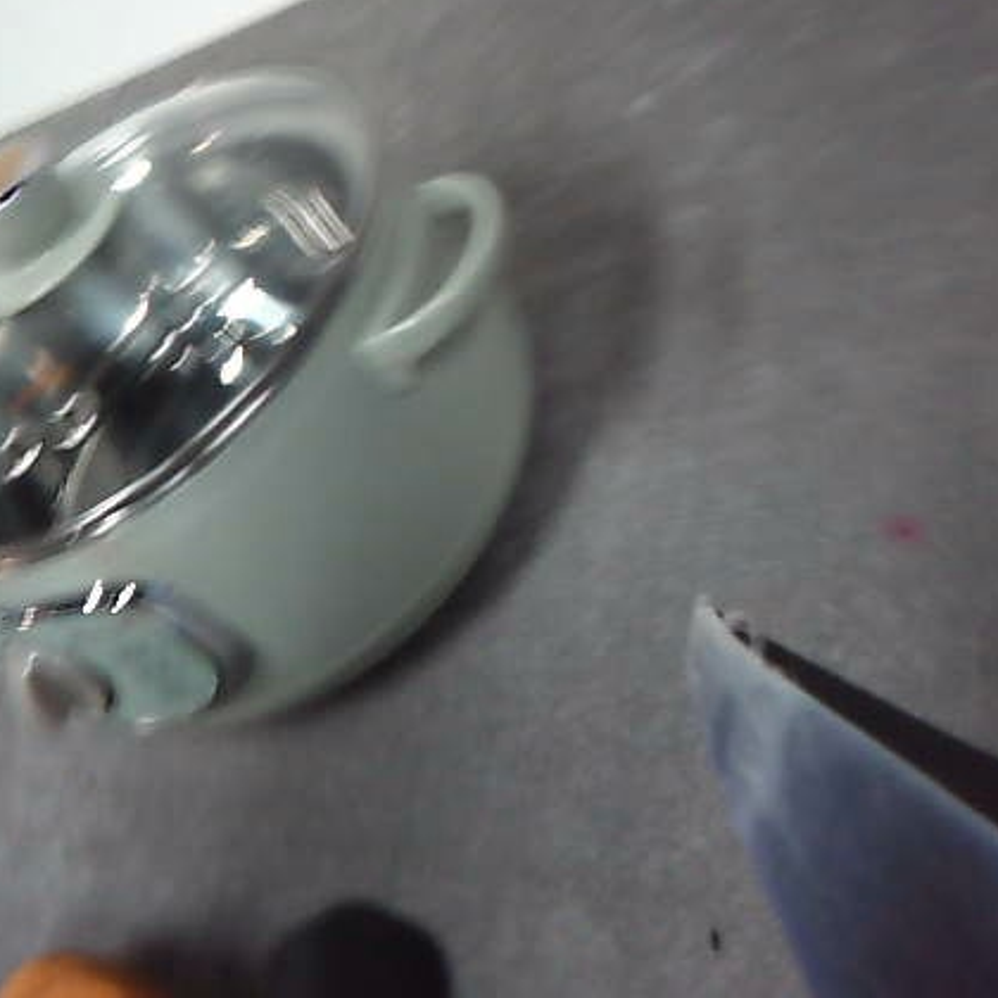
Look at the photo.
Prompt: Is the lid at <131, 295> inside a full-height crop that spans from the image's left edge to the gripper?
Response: Yes

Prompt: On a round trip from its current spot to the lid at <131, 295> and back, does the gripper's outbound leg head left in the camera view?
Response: Yes

